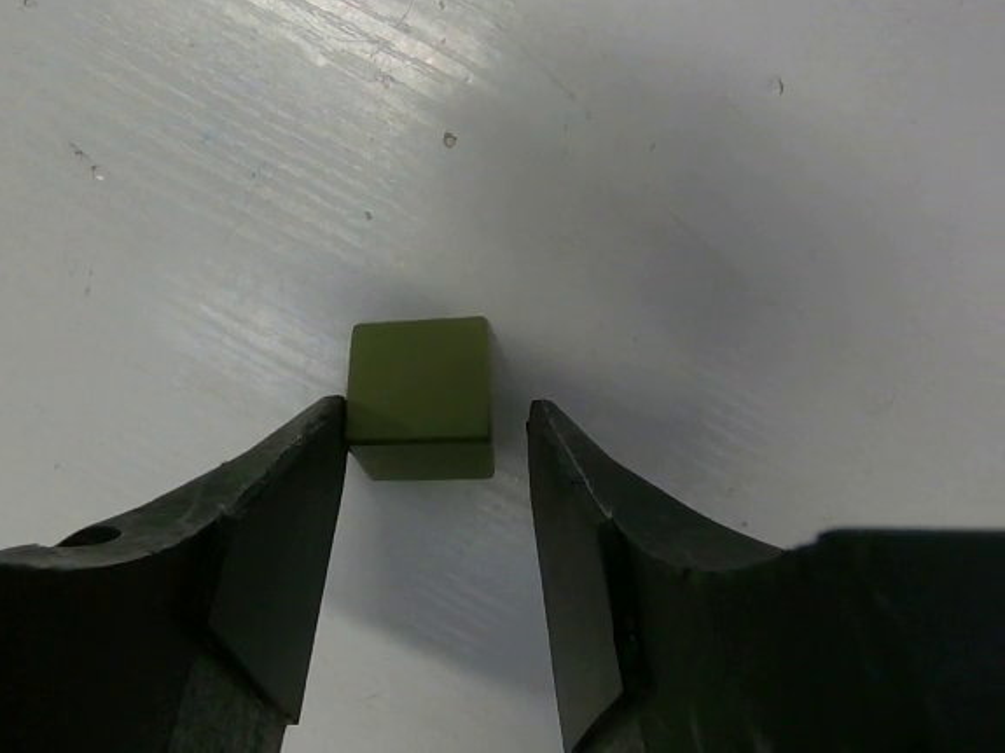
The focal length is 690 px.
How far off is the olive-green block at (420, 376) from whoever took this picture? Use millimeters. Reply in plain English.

The estimated depth of the olive-green block at (420, 376) from the camera is 142 mm.

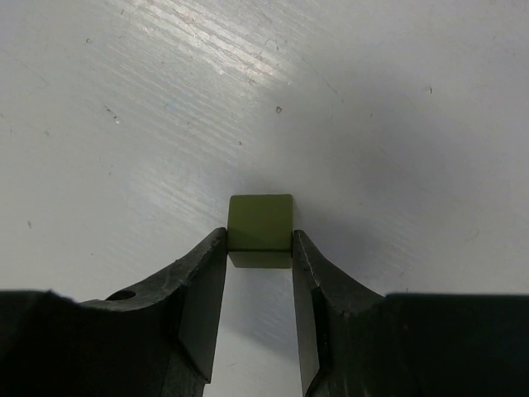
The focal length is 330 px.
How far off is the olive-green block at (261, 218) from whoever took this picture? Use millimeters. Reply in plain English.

The estimated depth of the olive-green block at (261, 218) from the camera is 147 mm.

